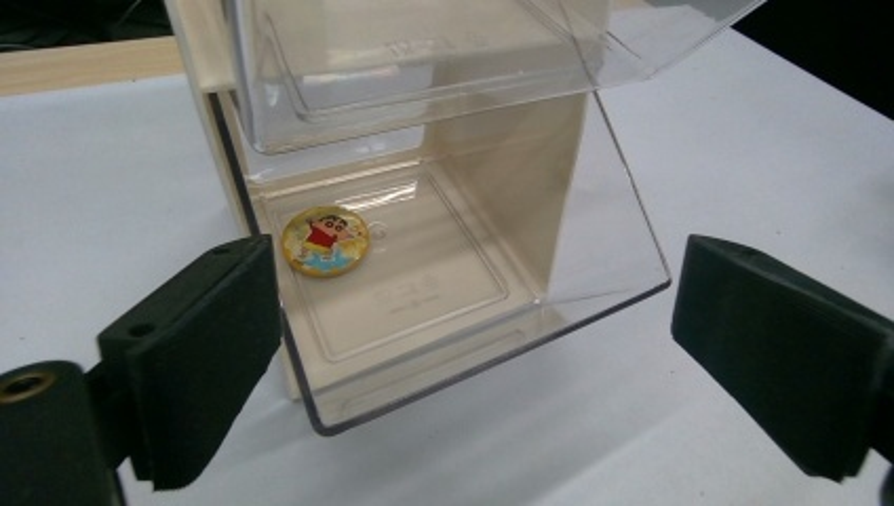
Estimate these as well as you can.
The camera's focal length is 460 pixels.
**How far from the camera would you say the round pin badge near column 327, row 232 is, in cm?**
Roughly 24.1 cm.

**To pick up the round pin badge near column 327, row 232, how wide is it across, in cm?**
Probably around 4.4 cm.

